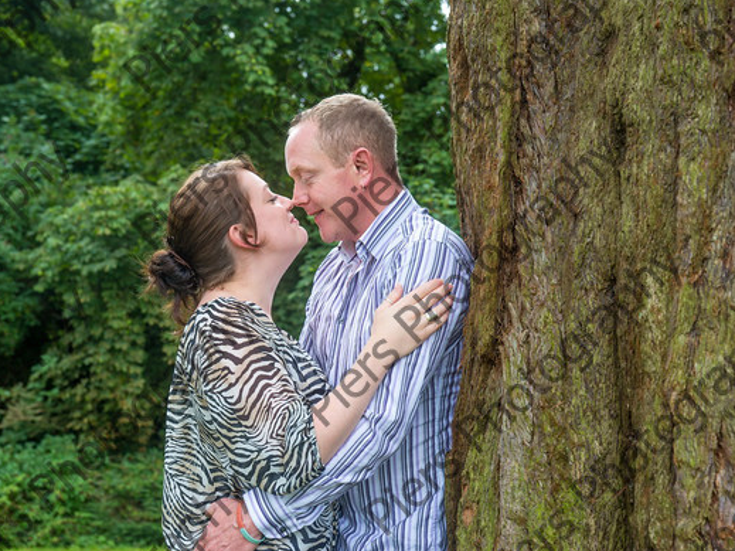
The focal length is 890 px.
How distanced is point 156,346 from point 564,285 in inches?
454

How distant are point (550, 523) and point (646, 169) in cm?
96

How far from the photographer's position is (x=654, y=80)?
89.0 inches

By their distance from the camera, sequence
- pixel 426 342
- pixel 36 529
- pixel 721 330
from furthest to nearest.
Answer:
pixel 36 529, pixel 426 342, pixel 721 330

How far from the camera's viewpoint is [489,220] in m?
2.55

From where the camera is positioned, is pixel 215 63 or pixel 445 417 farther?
pixel 215 63

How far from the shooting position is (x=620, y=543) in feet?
7.64

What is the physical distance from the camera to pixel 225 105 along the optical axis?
41.0ft

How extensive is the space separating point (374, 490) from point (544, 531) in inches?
21.6

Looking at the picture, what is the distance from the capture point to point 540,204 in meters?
2.44

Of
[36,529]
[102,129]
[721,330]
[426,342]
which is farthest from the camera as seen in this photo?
[102,129]

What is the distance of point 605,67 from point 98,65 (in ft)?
53.6

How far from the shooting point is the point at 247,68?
11595 mm

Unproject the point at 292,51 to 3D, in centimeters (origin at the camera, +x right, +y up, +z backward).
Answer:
(-106, 315, -1254)

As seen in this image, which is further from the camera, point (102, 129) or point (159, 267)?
point (102, 129)

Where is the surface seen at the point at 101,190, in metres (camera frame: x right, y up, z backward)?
(-3.60, 1.15, -12.09)

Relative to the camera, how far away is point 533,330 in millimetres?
2418

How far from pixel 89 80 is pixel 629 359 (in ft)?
54.5

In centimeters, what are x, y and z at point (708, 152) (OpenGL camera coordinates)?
(84, 30, -218)

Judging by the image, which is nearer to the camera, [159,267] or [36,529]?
[159,267]

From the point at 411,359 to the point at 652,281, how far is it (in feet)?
2.27

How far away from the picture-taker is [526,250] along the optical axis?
8.07ft

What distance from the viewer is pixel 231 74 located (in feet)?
41.1
